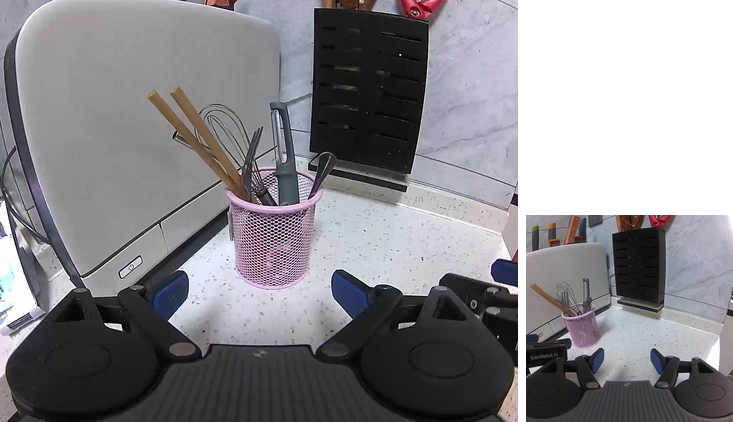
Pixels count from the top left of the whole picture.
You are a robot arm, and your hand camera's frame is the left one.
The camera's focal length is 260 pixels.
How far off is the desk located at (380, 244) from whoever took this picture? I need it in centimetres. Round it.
31 cm.

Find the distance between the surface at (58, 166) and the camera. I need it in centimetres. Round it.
13 cm.

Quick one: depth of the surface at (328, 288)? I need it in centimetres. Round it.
25 cm.

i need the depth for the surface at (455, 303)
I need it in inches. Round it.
3 in.

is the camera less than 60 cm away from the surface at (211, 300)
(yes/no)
Yes.

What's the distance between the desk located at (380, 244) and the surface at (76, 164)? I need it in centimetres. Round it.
34 cm.

